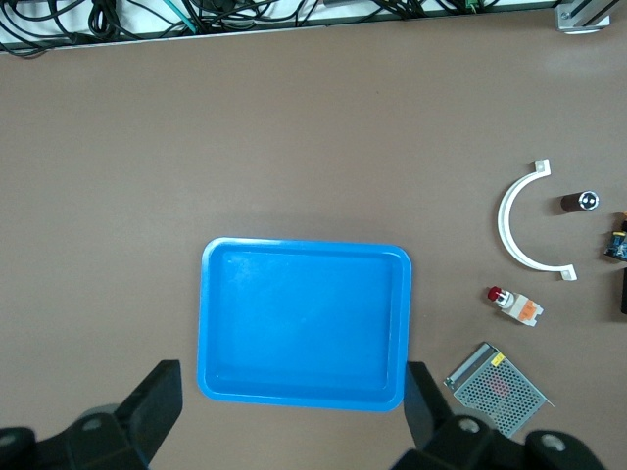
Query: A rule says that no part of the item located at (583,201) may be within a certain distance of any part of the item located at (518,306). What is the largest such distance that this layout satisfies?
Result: 6 inches.
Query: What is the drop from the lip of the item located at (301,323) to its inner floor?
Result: 1 inch.
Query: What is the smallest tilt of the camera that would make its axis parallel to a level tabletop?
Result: 88 degrees.
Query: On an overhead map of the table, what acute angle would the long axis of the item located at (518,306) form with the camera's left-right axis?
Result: 27 degrees.
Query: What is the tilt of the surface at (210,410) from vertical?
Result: 90 degrees.
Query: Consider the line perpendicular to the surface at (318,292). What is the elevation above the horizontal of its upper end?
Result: 90 degrees.
